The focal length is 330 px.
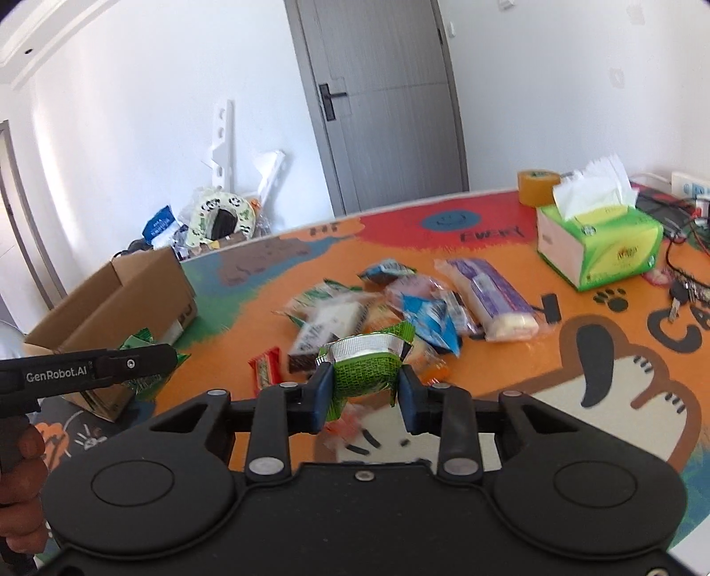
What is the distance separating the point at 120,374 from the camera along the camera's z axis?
0.430ft

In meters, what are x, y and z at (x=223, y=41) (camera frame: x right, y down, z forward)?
(-0.816, -1.457, 1.382)

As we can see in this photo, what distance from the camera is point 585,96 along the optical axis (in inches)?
26.11

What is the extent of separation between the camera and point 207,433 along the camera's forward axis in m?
0.066

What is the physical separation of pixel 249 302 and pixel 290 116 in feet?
5.413

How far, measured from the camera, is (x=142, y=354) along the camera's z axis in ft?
0.474

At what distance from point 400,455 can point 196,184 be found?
6.843 ft

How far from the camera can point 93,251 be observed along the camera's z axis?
193.8cm

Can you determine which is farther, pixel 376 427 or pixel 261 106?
pixel 261 106

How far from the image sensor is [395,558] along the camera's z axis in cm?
3.6

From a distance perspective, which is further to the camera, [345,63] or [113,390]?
[345,63]

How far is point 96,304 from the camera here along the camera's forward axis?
0.358 metres

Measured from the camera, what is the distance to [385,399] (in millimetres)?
233

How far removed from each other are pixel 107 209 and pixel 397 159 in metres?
2.046

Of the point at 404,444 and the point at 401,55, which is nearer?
the point at 404,444

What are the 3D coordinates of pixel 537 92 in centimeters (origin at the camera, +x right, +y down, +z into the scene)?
(60.8, -70.7, 89.5)

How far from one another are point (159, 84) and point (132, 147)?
44.7 centimetres

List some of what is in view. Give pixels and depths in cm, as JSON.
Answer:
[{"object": "green foil snack cup", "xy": [366, 361], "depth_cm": 13.7}, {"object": "green tissue box", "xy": [599, 239], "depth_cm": 25.1}]
